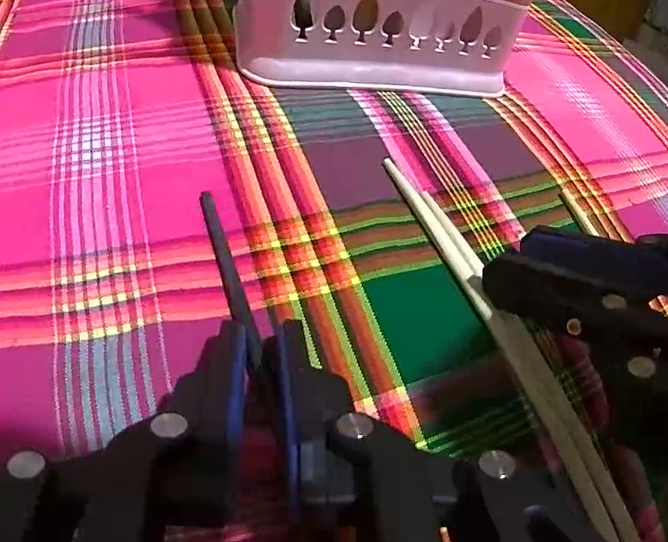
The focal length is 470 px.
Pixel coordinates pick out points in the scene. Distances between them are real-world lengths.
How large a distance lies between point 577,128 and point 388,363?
188 mm

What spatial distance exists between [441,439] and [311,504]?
0.206ft

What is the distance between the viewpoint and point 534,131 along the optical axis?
218mm

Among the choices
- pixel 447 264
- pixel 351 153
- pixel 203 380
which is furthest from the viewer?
pixel 351 153

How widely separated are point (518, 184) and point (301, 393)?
0.476ft

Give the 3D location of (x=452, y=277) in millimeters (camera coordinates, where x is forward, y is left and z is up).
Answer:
(157, -41, -3)

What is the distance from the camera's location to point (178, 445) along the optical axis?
0.08 metres

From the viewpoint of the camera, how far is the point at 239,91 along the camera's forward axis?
0.19 meters

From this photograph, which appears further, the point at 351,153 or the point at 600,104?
the point at 600,104

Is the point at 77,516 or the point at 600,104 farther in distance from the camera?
the point at 600,104

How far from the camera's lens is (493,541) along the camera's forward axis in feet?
0.19

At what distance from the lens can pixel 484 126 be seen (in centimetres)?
21.0

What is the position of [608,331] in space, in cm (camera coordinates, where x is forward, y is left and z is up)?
(10.5, -7.2, -1.7)

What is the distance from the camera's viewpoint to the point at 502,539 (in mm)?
57

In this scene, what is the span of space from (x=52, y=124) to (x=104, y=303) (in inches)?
3.65

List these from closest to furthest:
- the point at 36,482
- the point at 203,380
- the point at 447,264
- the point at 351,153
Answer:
the point at 36,482
the point at 203,380
the point at 447,264
the point at 351,153

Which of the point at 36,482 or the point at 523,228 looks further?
the point at 523,228

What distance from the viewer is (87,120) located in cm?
16.5

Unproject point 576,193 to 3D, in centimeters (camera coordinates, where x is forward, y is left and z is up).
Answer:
(19.7, -11.6, 3.3)

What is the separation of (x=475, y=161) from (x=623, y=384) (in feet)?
0.42

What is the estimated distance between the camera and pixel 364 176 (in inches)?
6.86

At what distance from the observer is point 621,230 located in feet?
0.63

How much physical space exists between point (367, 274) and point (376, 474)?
3.32 inches
